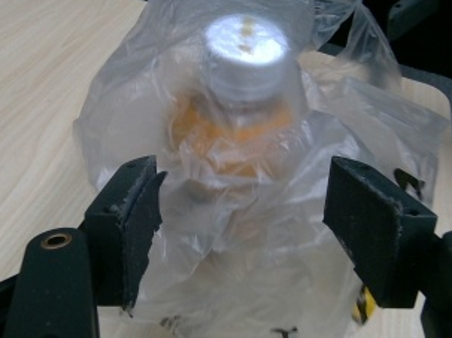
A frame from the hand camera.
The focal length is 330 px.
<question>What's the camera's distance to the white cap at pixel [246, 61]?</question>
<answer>10.5 centimetres</answer>
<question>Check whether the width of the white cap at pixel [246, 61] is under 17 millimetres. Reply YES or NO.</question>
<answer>NO</answer>
